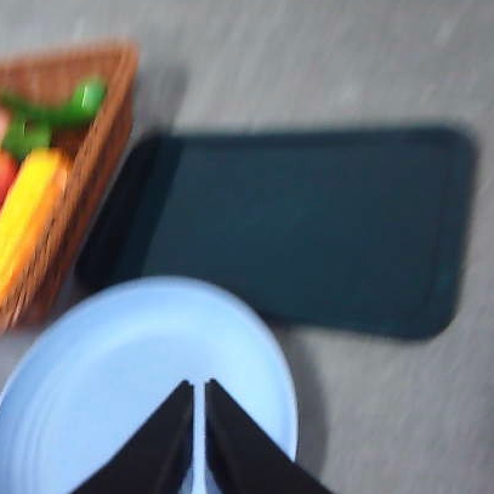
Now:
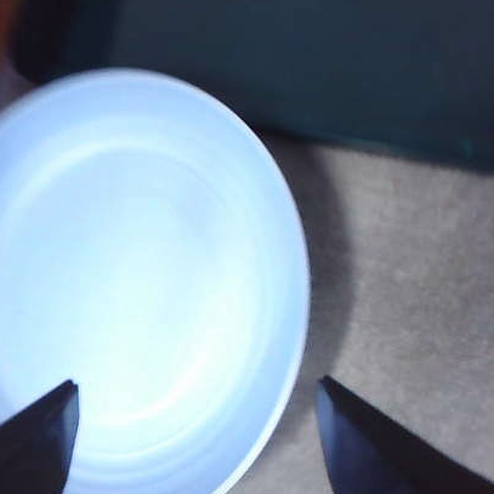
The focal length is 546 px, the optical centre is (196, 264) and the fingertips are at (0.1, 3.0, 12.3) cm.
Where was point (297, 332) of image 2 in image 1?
[291, 444]
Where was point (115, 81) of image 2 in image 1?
[160, 285]
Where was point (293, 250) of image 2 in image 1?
[280, 386]
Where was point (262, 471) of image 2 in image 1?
out of view
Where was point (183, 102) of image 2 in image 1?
[206, 296]
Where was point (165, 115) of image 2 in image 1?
[192, 306]
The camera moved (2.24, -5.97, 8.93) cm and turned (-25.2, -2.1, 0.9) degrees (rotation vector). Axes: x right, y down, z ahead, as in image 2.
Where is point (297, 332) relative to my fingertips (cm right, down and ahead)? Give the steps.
Match in image 1: (291, 444)
Lens distortion: small
Without the rotation = (291, 444) rotated by (25.2, 2.1, -0.9) degrees = (308, 196)
Shift in y = 196 − 332 = -136 px
Pixels from centre = 196 − 264 = -68 px
Depth = (focal length × move down − pixels from centre × move ahead) / shift = (546 × (-5.97) − (-68) × 8.93) / (-136) = (-3259.62 − (-607.24)) / (-136) = -2652.38 / (-136) = 19.5 cm
Right of the camera = (x − centre x) × depth / focal length = (297 − 196) × 19.5 / 546 = 3.6 cm
Down from the camera = (y − centre y) × depth / focal length = (332 − 264) × 19.5 / 546 = 2.4 cm
From the fingertips = (right, down, depth) − fingertips = (3.6, 2.4, 19.5) − (0.1, 3.0, 12.3) = (3.5, -0.6, 7.2) cm
Is that point where the fingertips would close? no
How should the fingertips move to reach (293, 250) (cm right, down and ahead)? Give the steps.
Match in image 1: (280, 386)
Lens distortion: small
Without the rotation = (280, 386) rotated by (25.2, 2.1, -0.9) degrees = (301, 140)
Shift in y = 140 − 250 = -110 px
Pixels from centre = 140 − 264 = -124 px
Depth = (focal length × move down − pixels from centre × move ahead) / shift = (546 × (-5.97) − (-124) × 8.93) / (-110) = (-3259.62 − (-1107.32)) / (-110) = -2152.3 / (-110) = 19.6 cm
Right of the camera = (x − centre x) × depth / focal length = (293 − 196) × 19.6 / 546 = 3.5 cm
Down from the camera = (y − centre y) × depth / focal length = (250 − 264) × 19.6 / 546 = -0.5 cm
From the fingertips = (right, down, depth) − fingertips = (3.5, -0.5, 19.6) − (0.1, 3.0, 12.3) = (3.4, -3.5, 7.3) cm
Is that point where the fingertips would close? no
